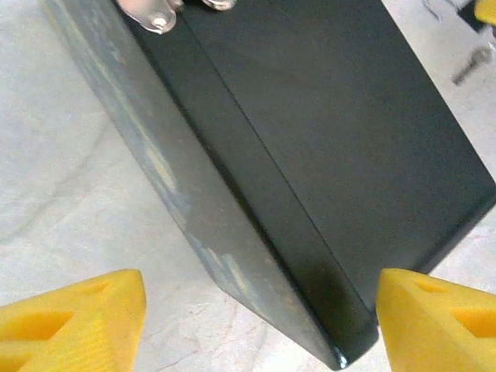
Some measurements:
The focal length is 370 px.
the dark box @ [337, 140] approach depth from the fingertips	3.2 cm
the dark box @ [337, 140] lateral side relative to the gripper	right
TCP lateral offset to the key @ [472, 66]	22.3 cm right
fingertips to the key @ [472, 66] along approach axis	30.7 cm
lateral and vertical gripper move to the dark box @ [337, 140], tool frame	2.3 cm right, 2.7 cm up
